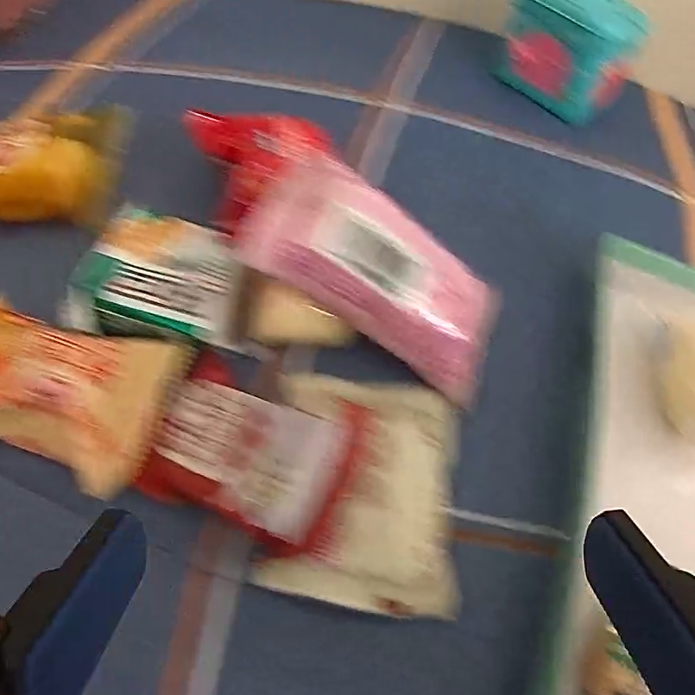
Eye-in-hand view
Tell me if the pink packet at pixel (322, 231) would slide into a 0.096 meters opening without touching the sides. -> Yes
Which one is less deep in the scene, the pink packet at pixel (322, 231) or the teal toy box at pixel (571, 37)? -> The pink packet
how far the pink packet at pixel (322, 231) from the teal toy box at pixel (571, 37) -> 234 millimeters
